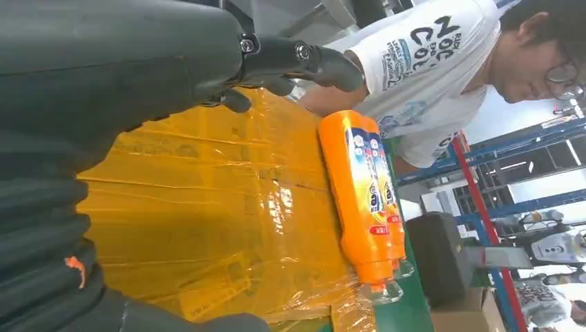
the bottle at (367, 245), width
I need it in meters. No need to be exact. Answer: 0.07
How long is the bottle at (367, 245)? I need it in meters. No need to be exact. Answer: 0.30
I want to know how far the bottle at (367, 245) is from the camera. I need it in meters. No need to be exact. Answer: 0.43
